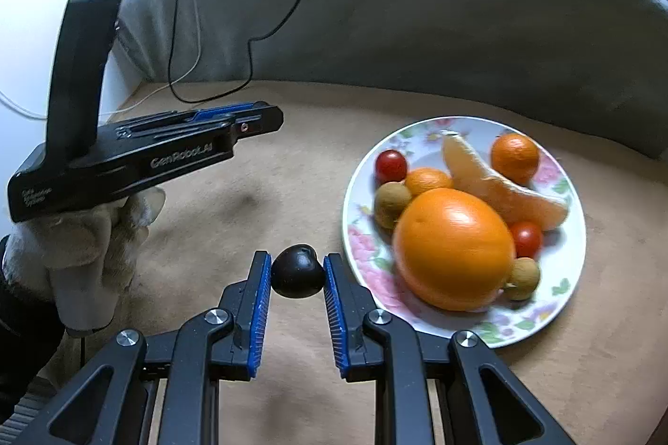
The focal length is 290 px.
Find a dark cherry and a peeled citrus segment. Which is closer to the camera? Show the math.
Dark cherry: at (297, 271), depth: about 11.1 cm
Peeled citrus segment: at (504, 187), depth: about 15.7 cm
Depths: 11.1 < 15.7
Answer: dark cherry
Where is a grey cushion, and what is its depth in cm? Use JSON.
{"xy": [410, 22], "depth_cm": 22.7}
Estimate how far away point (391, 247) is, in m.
0.187
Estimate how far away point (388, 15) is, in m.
0.232
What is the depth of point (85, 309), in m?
0.144
